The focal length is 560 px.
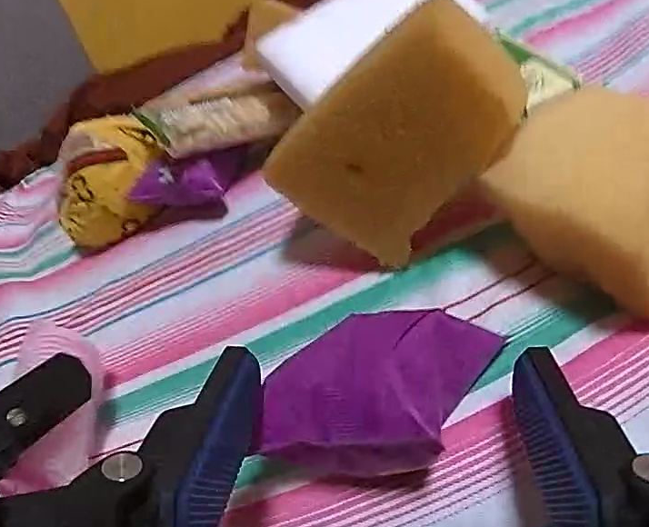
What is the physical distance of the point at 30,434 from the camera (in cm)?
14.3

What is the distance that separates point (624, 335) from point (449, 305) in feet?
0.181

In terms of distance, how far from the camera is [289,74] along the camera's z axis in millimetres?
230

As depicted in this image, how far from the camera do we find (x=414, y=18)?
146mm

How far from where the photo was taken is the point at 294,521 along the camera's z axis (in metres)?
0.140

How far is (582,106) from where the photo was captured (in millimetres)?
145

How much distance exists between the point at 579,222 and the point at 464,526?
79 mm

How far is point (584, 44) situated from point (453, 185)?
0.144m

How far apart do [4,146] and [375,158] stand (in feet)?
3.507

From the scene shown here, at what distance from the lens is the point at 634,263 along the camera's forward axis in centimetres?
11.5

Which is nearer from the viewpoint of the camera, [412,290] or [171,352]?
[412,290]

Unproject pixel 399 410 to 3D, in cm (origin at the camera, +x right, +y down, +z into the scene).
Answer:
(1.6, 3.2, 11.8)

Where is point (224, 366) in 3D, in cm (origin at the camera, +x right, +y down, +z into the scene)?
(-2.2, 2.2, 11.9)

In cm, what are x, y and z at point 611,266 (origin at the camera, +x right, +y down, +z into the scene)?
(6.9, 0.2, 12.3)

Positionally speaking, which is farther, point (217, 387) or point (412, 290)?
point (412, 290)

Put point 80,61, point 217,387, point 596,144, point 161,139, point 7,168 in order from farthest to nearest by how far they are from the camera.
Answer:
point 80,61, point 7,168, point 161,139, point 596,144, point 217,387

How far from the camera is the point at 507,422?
0.134m

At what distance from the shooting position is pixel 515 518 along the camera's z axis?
0.115 meters

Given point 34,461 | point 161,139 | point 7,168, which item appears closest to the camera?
point 34,461

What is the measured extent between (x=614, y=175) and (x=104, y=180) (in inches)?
9.35

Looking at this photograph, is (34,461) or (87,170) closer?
(34,461)

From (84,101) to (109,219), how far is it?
256mm

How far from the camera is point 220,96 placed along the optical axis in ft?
0.878
